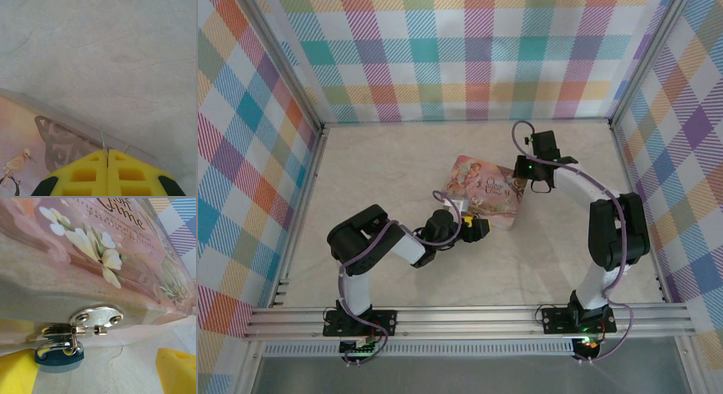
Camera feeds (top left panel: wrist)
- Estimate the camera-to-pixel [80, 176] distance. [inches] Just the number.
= 2.9
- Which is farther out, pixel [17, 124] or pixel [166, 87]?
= pixel [166, 87]
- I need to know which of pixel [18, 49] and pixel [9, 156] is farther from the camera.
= pixel [18, 49]
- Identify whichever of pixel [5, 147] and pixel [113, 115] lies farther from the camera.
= pixel [113, 115]
